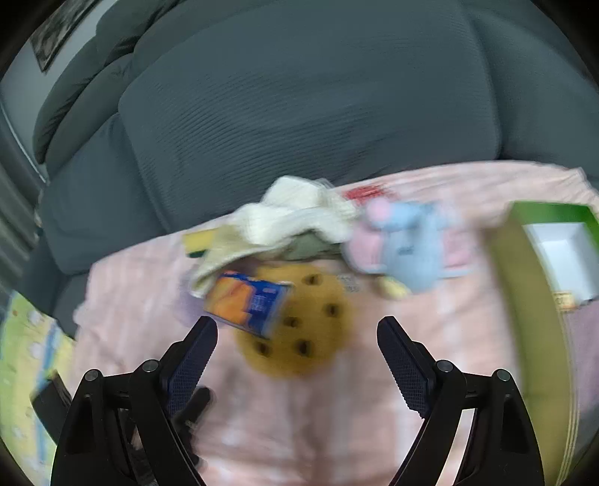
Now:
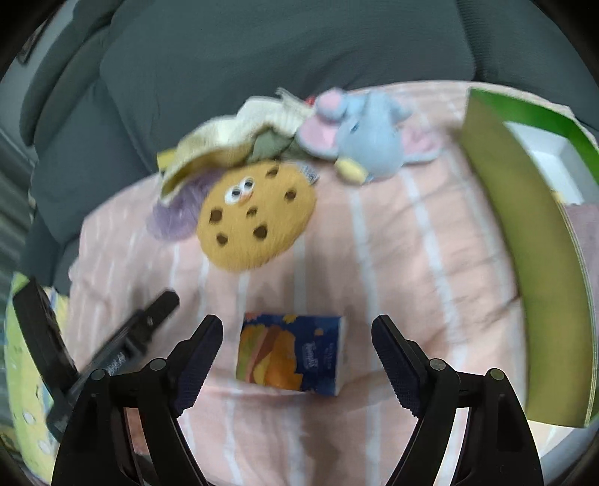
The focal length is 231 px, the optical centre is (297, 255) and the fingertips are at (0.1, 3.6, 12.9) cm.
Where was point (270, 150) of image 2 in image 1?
[309, 251]
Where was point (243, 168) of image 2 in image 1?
[280, 265]
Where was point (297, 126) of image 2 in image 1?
[341, 233]
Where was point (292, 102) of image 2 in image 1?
[333, 197]
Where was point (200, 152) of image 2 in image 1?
[239, 255]
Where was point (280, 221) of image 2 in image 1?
[323, 338]
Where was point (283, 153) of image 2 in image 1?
[320, 254]
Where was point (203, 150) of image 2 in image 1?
[242, 252]
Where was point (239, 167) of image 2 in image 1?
[274, 262]
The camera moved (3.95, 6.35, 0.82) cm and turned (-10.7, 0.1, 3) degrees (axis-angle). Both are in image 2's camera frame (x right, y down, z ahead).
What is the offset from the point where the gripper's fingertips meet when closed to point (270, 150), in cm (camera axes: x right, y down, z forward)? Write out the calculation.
Match in image 1: (309, 251)
Lens distortion: too large to triangulate
Estimated depth ~ 22.5 cm
Right of the camera ~ -2.8 cm
Down from the camera ~ -11.2 cm
Offset = (right, down, depth) - fingertips = (-2.8, -11.2, 22.5) - (0.1, 3.6, 12.9) = (-2.9, -14.8, 9.6) cm
Between the fingers? no
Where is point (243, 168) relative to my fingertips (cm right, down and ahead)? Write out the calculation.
Match in image 1: (280, 265)
Lens distortion: too large to triangulate
Estimated depth ~ 24.1 cm
Right of the camera ~ -6.0 cm
Down from the camera ~ -9.7 cm
Offset = (right, down, depth) - fingertips = (-6.0, -9.7, 24.1) - (0.1, 3.6, 12.9) = (-6.1, -13.3, 11.2) cm
Between the fingers? no
